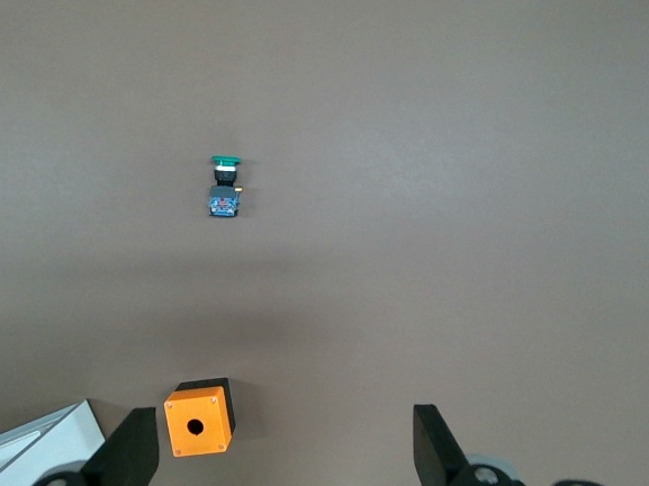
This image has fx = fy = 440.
**Question:** How far away does the point at (304, 406) sit from the point where this was shot? A rough figure will do.
**Answer:** about 62 cm

**Question:** How much distance separates the camera from the point at (205, 97)? A rough figure will do.
**Answer:** about 58 cm

**Question:** What's the as-the-crow-flies distance from the point at (303, 392) to the point at (178, 379)? A rough figure will do.
**Answer:** about 18 cm

**Question:** please estimate depth for the point at (178, 379)
A rough figure will do.
**Answer:** about 61 cm

